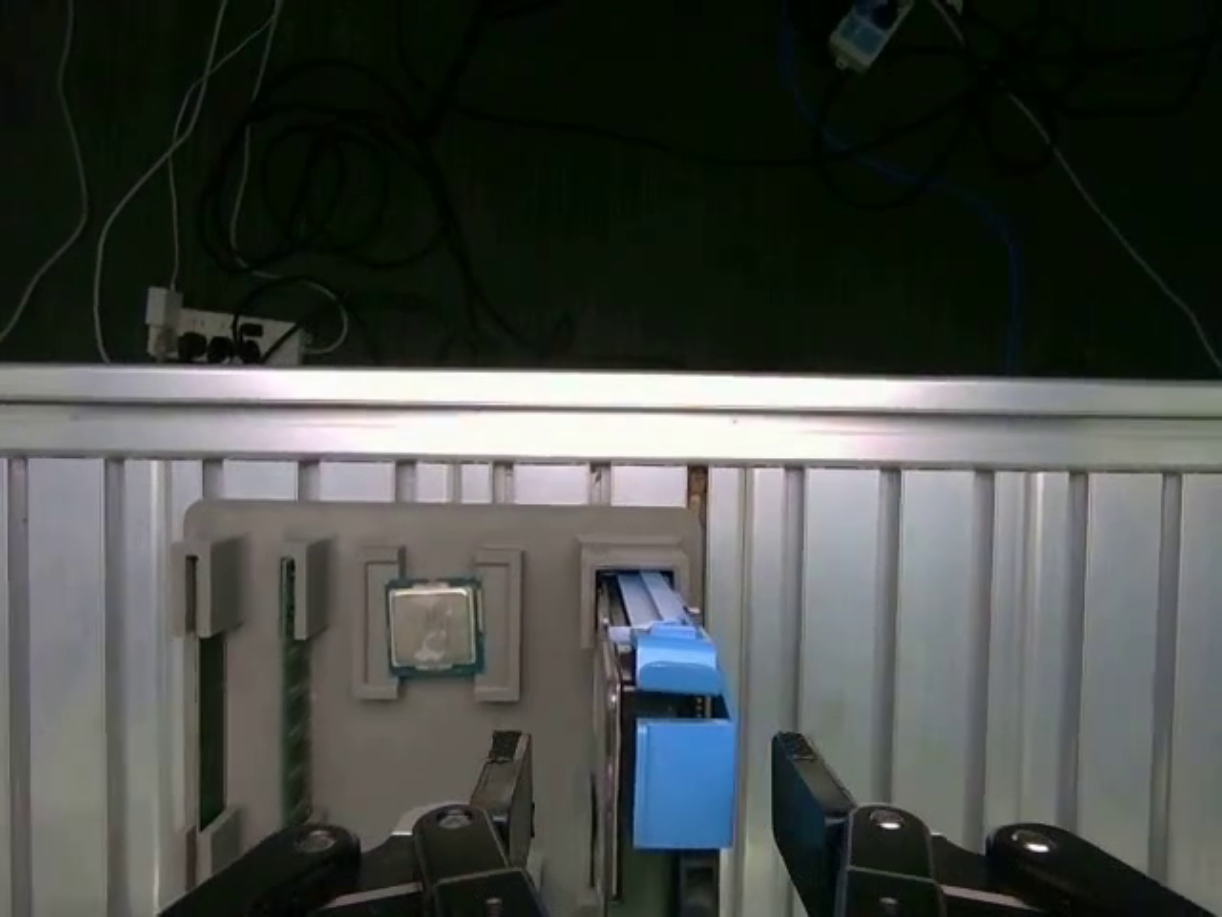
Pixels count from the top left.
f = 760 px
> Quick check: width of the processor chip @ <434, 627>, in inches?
1.4 inches
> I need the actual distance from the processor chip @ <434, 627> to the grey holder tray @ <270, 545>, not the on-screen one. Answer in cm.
7.5 centimeters
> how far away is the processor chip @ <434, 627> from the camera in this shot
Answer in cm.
29.0 centimeters
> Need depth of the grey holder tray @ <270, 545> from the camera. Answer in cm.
29.9 centimeters
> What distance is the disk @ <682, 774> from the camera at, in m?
0.152 meters
